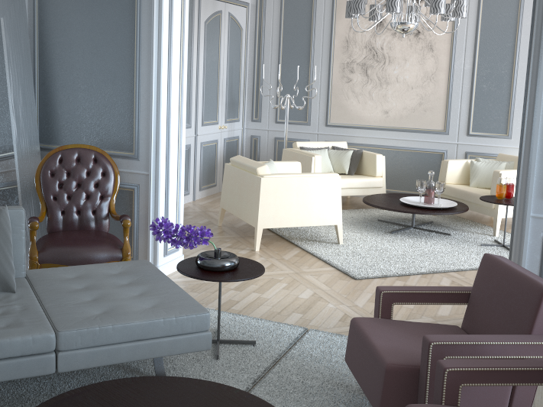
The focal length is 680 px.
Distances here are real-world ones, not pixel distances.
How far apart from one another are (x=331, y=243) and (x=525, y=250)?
2040 millimetres

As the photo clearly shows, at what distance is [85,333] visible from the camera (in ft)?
7.95

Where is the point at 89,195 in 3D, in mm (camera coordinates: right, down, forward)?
(-1095, -45, 4021)

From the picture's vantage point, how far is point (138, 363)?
9.80 ft

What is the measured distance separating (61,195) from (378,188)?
139 inches

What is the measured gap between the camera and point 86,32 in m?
4.12

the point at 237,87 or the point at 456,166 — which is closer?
the point at 456,166

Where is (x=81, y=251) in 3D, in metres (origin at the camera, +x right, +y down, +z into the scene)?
(-1.04, 0.26, 3.66)

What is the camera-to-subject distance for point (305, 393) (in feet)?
9.23

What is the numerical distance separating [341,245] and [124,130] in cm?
198

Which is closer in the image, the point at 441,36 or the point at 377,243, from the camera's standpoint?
the point at 377,243

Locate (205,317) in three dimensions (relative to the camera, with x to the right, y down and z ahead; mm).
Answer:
(-259, 441, 2644)

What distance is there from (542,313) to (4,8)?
3.38 meters

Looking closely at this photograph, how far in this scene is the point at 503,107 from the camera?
676cm

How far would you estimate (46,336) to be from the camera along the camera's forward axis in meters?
2.35

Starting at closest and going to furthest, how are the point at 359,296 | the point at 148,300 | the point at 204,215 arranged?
the point at 148,300
the point at 359,296
the point at 204,215

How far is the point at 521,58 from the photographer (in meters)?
6.63

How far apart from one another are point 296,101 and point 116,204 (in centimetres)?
369

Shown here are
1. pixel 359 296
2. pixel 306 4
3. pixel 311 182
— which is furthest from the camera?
pixel 306 4

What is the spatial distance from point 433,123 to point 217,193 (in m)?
2.36

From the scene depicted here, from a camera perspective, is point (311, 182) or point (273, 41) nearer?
point (311, 182)

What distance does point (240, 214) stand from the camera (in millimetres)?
5283

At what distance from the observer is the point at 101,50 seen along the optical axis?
162 inches
